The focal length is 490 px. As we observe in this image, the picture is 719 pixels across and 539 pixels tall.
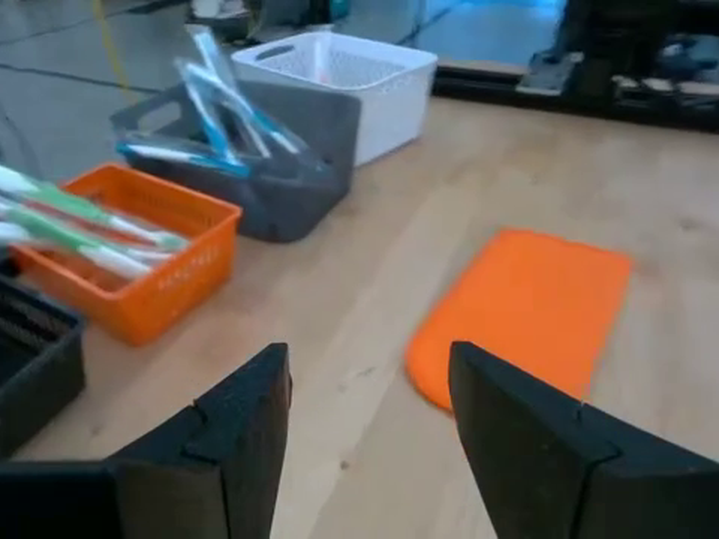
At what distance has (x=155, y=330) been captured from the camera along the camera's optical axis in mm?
308

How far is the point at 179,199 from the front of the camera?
354 mm

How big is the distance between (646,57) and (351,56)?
0.348 metres

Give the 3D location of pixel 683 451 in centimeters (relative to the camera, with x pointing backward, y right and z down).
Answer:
(-6.5, 4.2, 2.4)

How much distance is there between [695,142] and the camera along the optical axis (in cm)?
54.8

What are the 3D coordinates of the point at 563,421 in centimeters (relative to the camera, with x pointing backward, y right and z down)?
(-7.1, 2.9, 2.2)

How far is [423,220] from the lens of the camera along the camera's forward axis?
424mm

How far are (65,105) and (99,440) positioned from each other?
3.453 meters

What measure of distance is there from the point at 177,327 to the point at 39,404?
0.315 feet

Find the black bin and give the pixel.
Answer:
(17, 367)

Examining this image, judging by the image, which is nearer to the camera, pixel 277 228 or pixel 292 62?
pixel 277 228

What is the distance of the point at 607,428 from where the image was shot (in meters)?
0.069

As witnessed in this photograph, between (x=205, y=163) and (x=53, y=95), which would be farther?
(x=53, y=95)

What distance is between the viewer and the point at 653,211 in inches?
17.25

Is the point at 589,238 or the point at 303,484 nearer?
the point at 303,484

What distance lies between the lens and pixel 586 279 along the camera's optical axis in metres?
0.361

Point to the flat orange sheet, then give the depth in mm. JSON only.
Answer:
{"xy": [520, 306], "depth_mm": 336}

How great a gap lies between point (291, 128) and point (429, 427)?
1.061 ft

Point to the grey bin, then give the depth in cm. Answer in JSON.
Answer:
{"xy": [286, 189], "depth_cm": 36.4}

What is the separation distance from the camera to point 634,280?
1.194 feet
